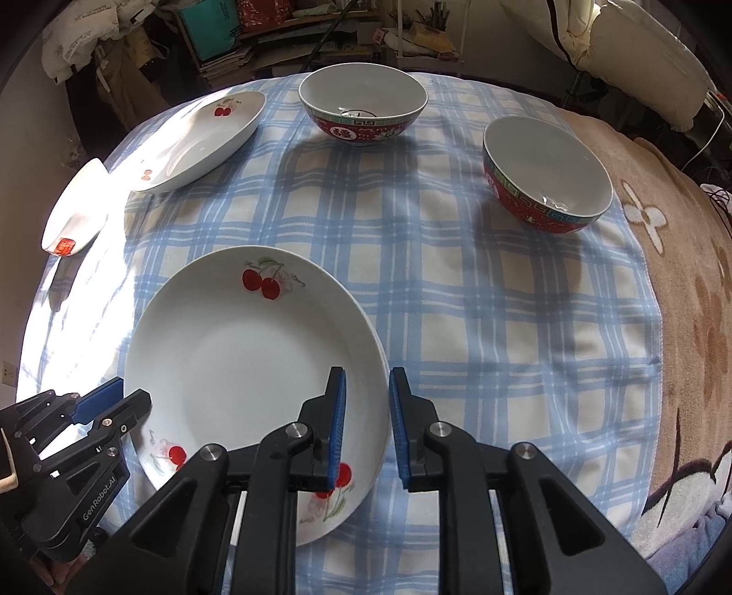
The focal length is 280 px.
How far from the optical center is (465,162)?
0.714 ft

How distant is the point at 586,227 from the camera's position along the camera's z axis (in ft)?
0.607

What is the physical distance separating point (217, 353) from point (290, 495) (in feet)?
0.483

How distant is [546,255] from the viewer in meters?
0.180

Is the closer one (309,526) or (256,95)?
(309,526)

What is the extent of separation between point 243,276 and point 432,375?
13.4 cm

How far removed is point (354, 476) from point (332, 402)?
2.68 inches

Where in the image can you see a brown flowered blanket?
(686, 298)

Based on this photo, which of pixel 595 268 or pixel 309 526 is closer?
pixel 309 526

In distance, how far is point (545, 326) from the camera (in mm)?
163

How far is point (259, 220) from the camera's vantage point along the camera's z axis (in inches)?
8.23

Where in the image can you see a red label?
(64, 246)

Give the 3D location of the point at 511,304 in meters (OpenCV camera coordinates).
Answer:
(0.097, 0.001, 0.170)

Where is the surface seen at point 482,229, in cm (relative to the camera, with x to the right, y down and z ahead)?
(8.7, -5.5, 19.1)

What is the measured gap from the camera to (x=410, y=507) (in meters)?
0.129

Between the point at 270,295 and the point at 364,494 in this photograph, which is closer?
the point at 364,494

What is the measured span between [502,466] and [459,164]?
0.761ft

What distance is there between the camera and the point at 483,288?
0.175m

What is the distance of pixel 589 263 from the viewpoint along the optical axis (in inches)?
6.85
